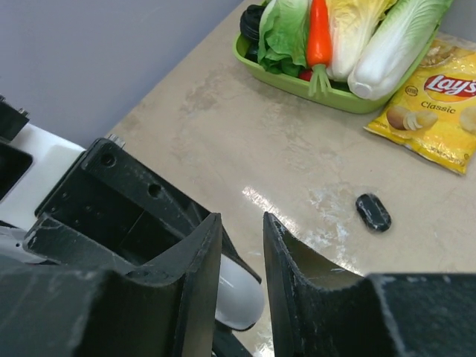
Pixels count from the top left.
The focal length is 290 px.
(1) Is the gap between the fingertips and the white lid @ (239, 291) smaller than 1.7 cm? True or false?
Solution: false
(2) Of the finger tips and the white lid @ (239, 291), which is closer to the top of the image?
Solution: the finger tips
